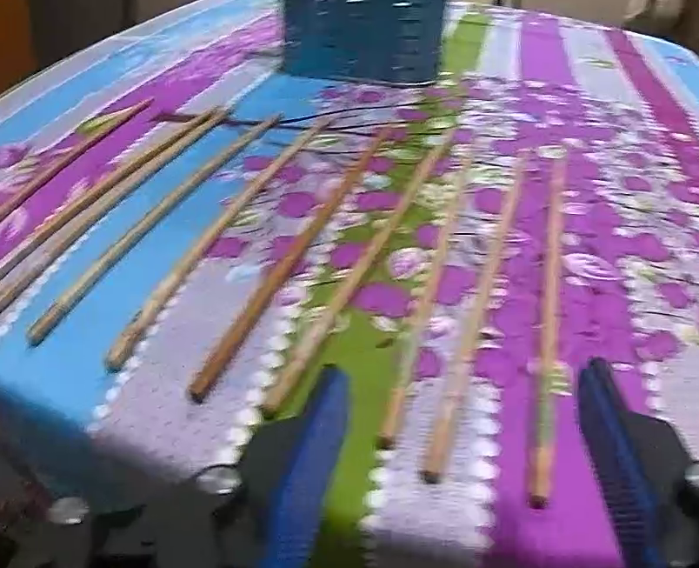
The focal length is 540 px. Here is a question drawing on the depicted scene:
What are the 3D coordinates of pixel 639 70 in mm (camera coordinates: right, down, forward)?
(317, -241, 499)

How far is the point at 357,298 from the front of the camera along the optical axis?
224 mm

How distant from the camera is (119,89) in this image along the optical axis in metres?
0.43

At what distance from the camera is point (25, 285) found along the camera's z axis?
23.2cm

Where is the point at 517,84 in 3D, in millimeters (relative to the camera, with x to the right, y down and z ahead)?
(144, -176, 430)

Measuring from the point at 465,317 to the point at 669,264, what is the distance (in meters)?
0.12

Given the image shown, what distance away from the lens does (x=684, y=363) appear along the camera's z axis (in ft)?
0.61

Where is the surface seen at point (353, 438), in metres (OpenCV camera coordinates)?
(0.000, 0.051, 0.172)

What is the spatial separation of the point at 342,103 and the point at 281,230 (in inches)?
6.59

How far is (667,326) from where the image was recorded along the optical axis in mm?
202

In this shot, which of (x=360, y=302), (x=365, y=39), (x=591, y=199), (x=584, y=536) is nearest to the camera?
(x=584, y=536)

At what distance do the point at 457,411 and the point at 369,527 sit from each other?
52 mm

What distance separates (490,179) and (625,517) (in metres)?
0.25

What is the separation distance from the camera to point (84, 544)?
0.224 ft

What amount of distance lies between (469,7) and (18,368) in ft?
2.44

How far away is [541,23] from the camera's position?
64.7cm

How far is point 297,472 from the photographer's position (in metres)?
0.09

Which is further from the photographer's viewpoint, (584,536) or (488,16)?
(488,16)

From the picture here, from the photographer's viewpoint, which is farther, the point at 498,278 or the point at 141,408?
the point at 498,278

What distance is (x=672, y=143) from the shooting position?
348 millimetres

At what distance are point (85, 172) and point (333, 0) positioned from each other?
232mm

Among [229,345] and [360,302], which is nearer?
[229,345]

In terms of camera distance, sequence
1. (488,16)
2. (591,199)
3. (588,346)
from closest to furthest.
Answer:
(588,346) → (591,199) → (488,16)
